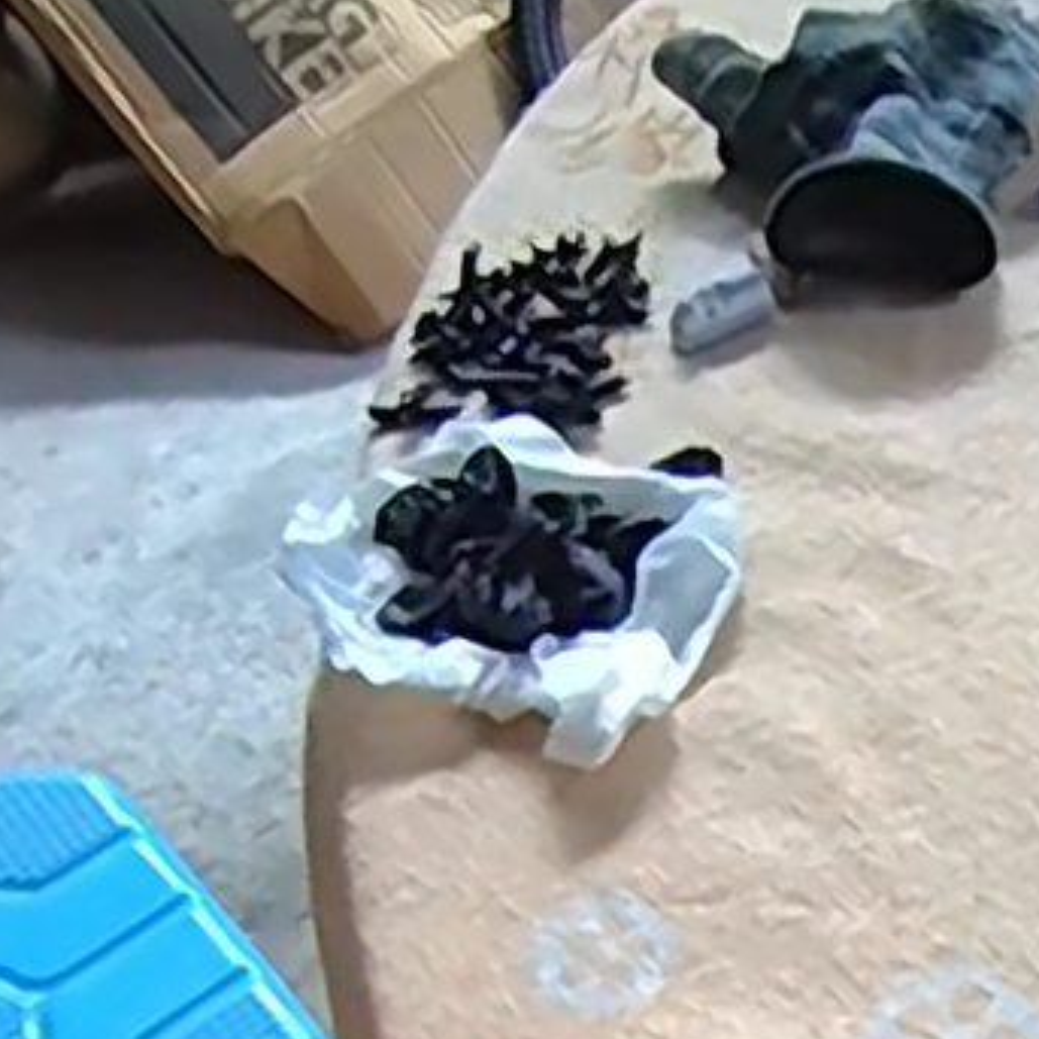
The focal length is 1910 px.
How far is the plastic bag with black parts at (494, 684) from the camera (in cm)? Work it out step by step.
Opposite edges: (298, 505), (695, 673)
True span ≈ 10.4 cm
Span in pixels = √((695 - 298)² + (673 - 505)²) = 431 px
Depth = focal length · true span / span in pixels = 1910 · 10.4 / 431 = 46.1 cm
